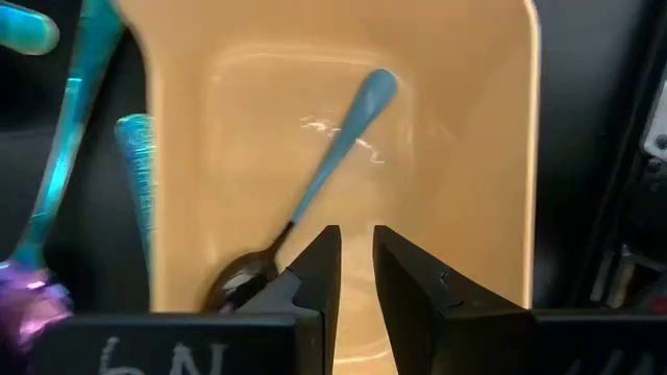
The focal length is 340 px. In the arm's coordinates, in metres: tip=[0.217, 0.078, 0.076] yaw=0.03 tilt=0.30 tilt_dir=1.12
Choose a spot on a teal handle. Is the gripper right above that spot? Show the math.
Teal handle: at (324, 177)
Where the gripper would land: (328, 202)
Offset right in the picture ~ -0.003 m
Offset up in the picture ~ 0.014 m
Picture right, in the arm's axes = (cos(yaw), sin(yaw)) = (cos(0.03), sin(0.03)) = (1.000, 0.030)
Picture up, in the arm's axes = (-sin(yaw), cos(yaw)) = (-0.030, 1.000)
Move = offset right * picture right + offset up * picture up = -0.003 * (1.000, 0.030) + 0.014 * (-0.030, 1.000) = (-0.003, 0.014) m
Target = tip + move = (0.217, 0.078) + (-0.003, 0.014) = (0.214, 0.092) m
Length of the move = sqrt((-0.003)**2 + 0.014**2) = 0.014 m
Lined up (within 0.02 m)? 0.014 < 0.02, so yes
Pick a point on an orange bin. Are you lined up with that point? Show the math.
Orange bin: at (490, 156)
Where the gripper would land: (328, 202)
Offset right in the picture ~ 0.070 m
Offset up in the picture ~ 0.027 m
Picture right, in the arm's axes = (cos(yaw), sin(yaw)) = (cos(0.03), sin(0.03)) = (1.000, 0.030)
Picture up, in the arm's axes = (-sin(yaw), cos(yaw)) = (-0.030, 1.000)
Move = offset right * picture right + offset up * picture up = 0.070 * (1.000, 0.030) + 0.027 * (-0.030, 1.000) = (0.069, 0.029) m
Target = tip + move = (0.217, 0.078) + (0.069, 0.029) = (0.286, 0.107) m
Length of the move = sqrt(0.069**2 + 0.029**2) = 0.075 m
Lined up (within 0.02 m)? 0.075 >= 0.02, so no
